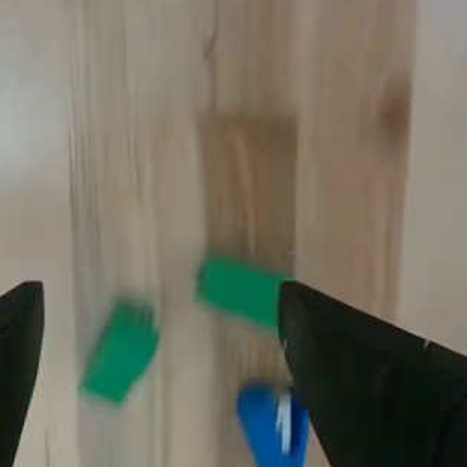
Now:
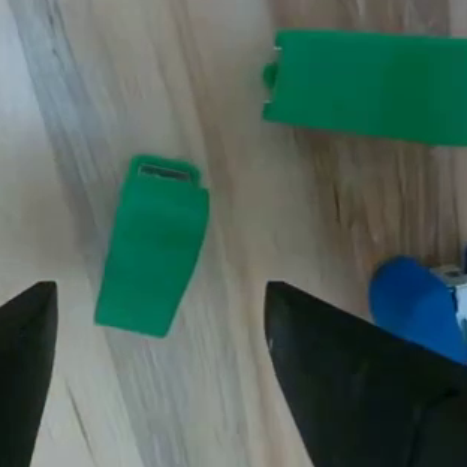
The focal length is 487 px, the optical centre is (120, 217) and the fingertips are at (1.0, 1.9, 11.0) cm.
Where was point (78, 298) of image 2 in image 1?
[67, 380]
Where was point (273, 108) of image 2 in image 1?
[199, 295]
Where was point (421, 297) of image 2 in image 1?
[260, 407]
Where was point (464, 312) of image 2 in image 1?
[281, 420]
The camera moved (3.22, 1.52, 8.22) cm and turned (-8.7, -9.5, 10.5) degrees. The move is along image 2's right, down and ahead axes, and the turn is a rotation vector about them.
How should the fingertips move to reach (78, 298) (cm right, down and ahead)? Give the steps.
Same point in image 1: (67, 380)
Lens distortion: small
Corrected for the turn = (67, 380) rotated by (8.7, 9.5, -10.5) degrees = (171, 301)
Shift in x = 171 - 78 = 93 px
Pixels from centre = 171 - 120 = 51 px
Depth = (focal length × move right - pixels from centre × move ahead) / shift = (487 × 3.22 - 51 × 8.22) / 93 = (1568.14 - 419.22) / 93 = 1148.92 / 93 = 12.4 cm
Right of the camera = (x - centre x) × depth / focal length = (78 - 120) × 12.4 / 487 = -1.1 cm
Down from the camera = (y - centre y) × depth / focal length = (298 - 217) × 12.4 / 487 = 2.1 cm
From the fingertips = (right, down, depth) - fingertips = (-1.1, 2.1, 12.4) - (1.0, 1.9, 11.0) = (-2.1, 0.2, 1.4) cm
If I closed now, would that point be between the fingertips? maybe
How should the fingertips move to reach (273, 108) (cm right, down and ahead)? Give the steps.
Same point in image 1: (199, 295)
Lens distortion: small
Corrected for the turn = (199, 295) rotated by (8.7, 9.5, -10.5) degrees = (290, 199)
Shift in y = 199 - 108 = 91 px
Pixels from centre = 199 - 217 = -18 px
Depth = (focal length × move down - pixels from centre × move ahead) / shift = (487 × 1.52 - (-18) × 8.22) / 91 = (740.24 - (-147.96)) / 91 = 888.2 / 91 = 9.8 cm
Right of the camera = (x - centre x) × depth / focal length = (273 - 120) × 9.8 / 487 = 3.1 cm
Down from the camera = (y - centre y) × depth / focal length = (108 - 217) × 9.8 / 487 = -2.2 cm
From the fingertips = (right, down, depth) - fingertips = (3.1, -2.2, 9.8) - (1.0, 1.9, 11.0) = (2.1, -4.1, -1.2) cm
If I closed now, would that point be between the fingertips? no
